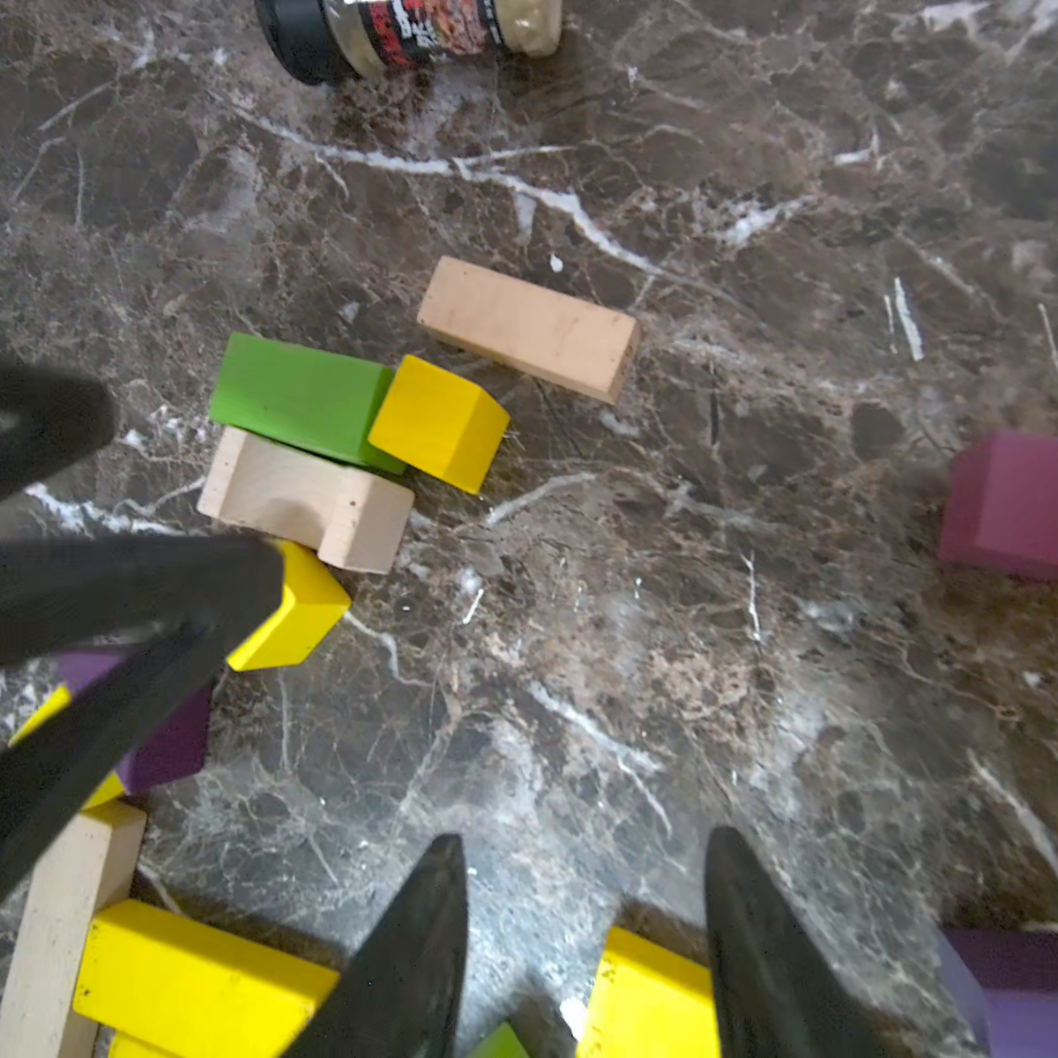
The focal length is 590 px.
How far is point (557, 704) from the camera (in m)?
0.196
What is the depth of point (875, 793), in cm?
17.3
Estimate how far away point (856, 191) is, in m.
0.197
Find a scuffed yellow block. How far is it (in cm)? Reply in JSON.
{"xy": [649, 1008], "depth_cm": 16.5}
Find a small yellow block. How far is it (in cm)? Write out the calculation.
Location: (437, 428)
Opposite edges: (385, 398), (497, 449)
Size in pixels = √((497 − 385)² + (449 − 398)²) = 123 px
Physical size ≈ 3.9 cm
Distance from the camera = focal length × physical size ÷ size in pixels = 590 × 3.9 ÷ 123 = 18.7 cm
